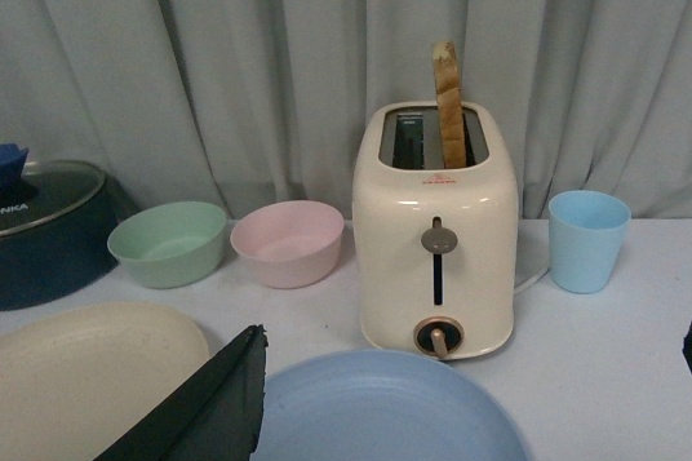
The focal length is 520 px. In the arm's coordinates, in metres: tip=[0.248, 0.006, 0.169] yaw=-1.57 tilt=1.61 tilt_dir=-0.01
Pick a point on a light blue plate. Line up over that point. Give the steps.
Light blue plate: pixel (389, 440)
Spot straight below the gripper: below the image
Gap right in the image ≈ -0.032 m
Gap up in the image ≈ 0.170 m
Image right, in the arm's axes = (cos(yaw), sin(yaw)) = (cos(-1.57), sin(-1.57)) = (0.001, -1.000)
Image up, in the arm's axes = (-sin(yaw), cos(yaw)) = (1.000, 0.001)
Move = gap right × image right + gap up × image up = -0.032 × (0.001, -1.000) + 0.170 × (1.000, 0.001) = (0.170, 0.032) m
New position = tip + move = (0.248, 0.006) + (0.170, 0.032) = (0.418, 0.038) m
Distance to move = √(0.170² + 0.032²) = 0.173 m
Lined up already (within 0.02 m)? 0.173 ≥ 0.02, so no
